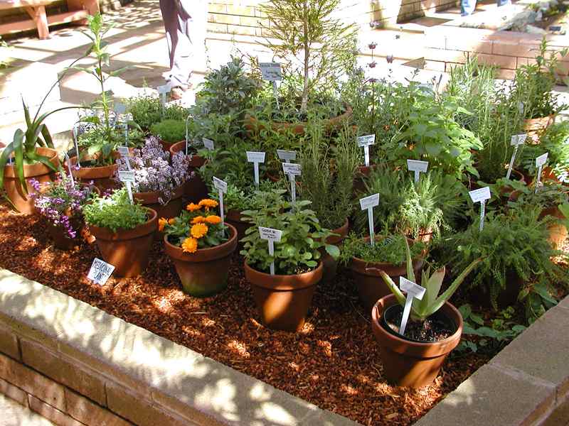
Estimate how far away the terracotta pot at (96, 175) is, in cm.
397.9
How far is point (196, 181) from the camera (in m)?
4.090
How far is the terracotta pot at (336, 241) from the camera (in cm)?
322.9
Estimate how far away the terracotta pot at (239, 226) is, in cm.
351.2
